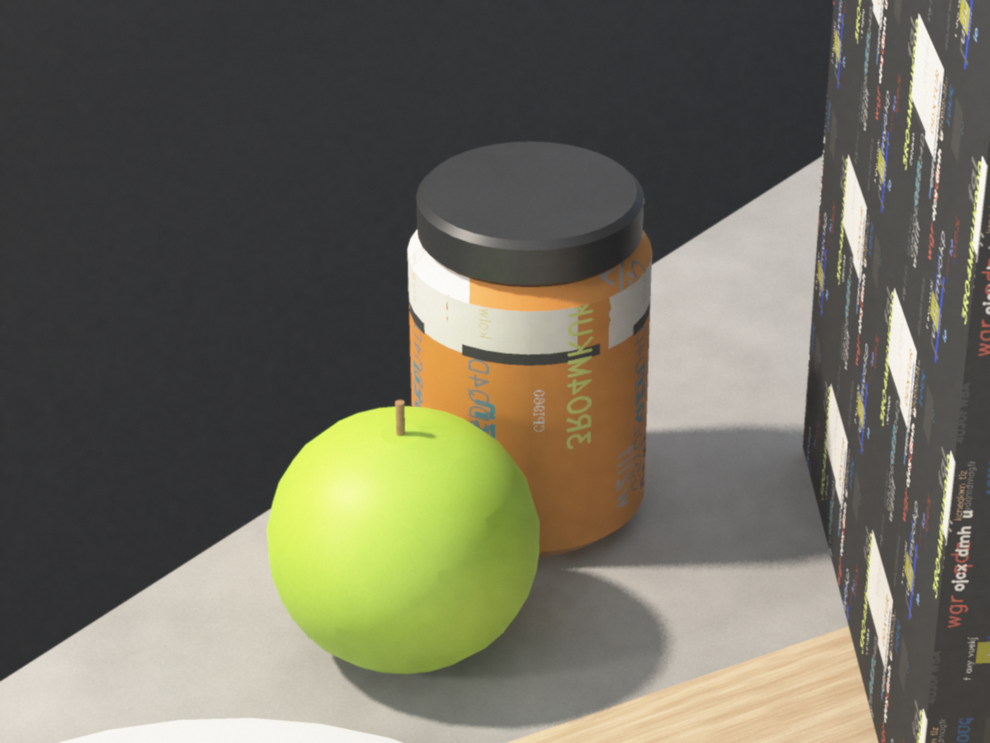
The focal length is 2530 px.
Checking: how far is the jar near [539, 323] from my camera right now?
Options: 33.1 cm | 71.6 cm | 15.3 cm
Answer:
71.6 cm
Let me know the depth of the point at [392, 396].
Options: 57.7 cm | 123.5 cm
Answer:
123.5 cm
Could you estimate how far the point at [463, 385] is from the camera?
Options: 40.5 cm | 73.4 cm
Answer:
73.4 cm
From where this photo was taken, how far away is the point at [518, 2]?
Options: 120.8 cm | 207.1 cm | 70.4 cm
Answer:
120.8 cm
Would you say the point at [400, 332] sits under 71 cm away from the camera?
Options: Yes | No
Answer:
No
